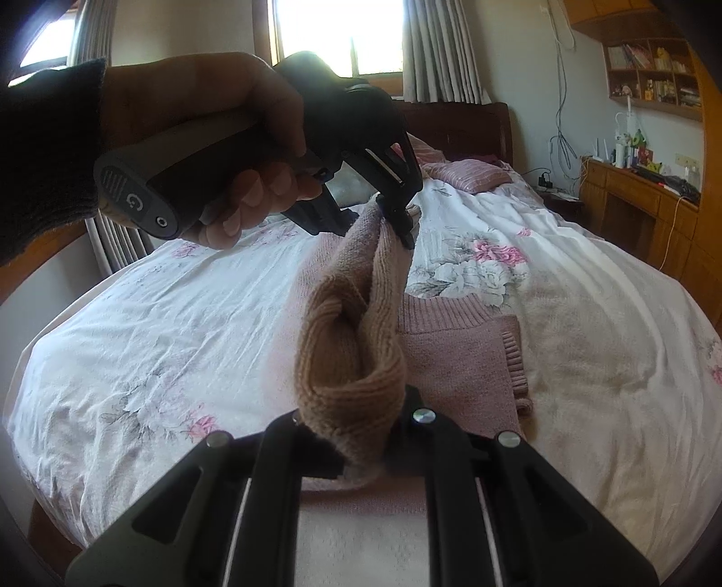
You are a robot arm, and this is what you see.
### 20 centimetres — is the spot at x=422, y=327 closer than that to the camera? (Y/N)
N

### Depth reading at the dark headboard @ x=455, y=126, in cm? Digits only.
148.3

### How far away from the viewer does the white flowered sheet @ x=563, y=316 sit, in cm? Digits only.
30.7

